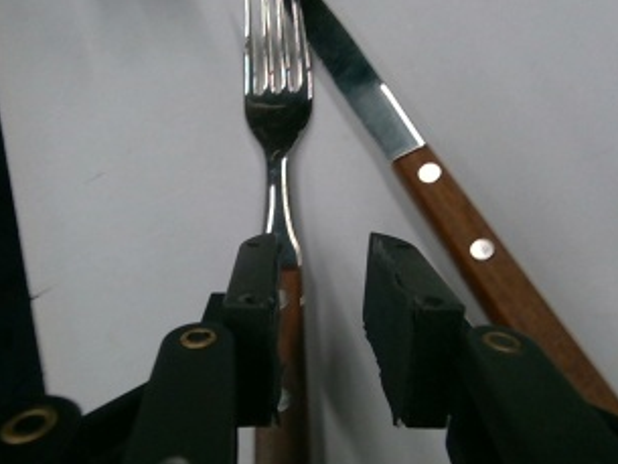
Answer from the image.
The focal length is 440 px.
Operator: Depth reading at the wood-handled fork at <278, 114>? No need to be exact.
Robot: 150 mm.
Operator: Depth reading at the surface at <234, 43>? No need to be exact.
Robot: 167 mm.
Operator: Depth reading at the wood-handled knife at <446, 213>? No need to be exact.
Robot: 129 mm.
